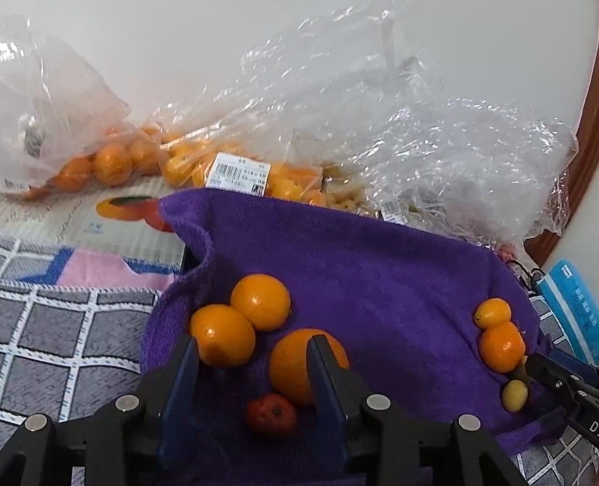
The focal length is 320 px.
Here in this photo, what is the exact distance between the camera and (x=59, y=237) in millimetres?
185

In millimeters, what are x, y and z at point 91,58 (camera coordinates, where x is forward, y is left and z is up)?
(261, 229, 223)

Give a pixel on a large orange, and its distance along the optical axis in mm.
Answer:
(294, 363), 142 mm

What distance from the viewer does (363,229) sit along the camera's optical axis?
0.889 feet

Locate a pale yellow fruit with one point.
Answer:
(515, 394)

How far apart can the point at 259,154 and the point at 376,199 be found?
12.4 centimetres

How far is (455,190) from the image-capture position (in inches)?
11.83

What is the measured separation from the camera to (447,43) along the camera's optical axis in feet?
1.083

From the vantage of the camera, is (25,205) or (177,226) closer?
(177,226)

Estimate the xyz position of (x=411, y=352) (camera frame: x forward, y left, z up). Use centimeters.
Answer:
(20.8, -8.2, -7.7)

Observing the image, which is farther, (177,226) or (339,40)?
(339,40)

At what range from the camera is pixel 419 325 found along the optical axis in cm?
23.5

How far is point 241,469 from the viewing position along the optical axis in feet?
0.370

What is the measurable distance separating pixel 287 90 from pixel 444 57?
0.243m

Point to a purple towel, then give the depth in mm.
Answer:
[360, 266], 269 mm

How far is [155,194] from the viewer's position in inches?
10.80

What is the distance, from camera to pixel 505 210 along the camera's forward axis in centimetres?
30.8

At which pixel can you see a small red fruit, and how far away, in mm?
(272, 414), 125 mm

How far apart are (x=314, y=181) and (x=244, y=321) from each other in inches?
7.63

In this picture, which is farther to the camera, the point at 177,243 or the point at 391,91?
the point at 391,91

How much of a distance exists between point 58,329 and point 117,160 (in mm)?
179
